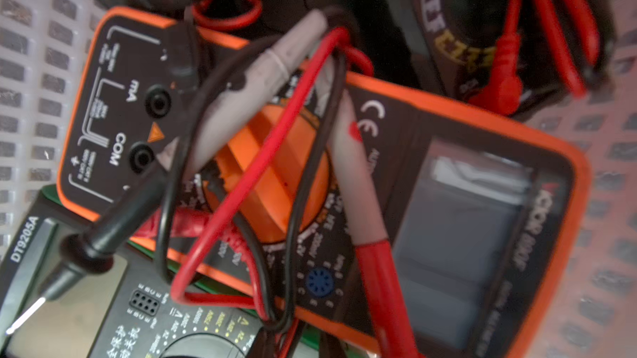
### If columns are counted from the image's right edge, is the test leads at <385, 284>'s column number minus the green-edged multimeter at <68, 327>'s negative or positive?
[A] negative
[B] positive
A

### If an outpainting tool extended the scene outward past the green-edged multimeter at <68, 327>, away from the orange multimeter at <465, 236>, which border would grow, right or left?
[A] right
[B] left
B

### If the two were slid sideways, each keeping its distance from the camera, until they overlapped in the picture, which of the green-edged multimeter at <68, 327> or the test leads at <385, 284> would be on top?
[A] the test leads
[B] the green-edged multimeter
A

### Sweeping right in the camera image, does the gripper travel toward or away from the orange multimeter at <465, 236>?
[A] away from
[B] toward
B

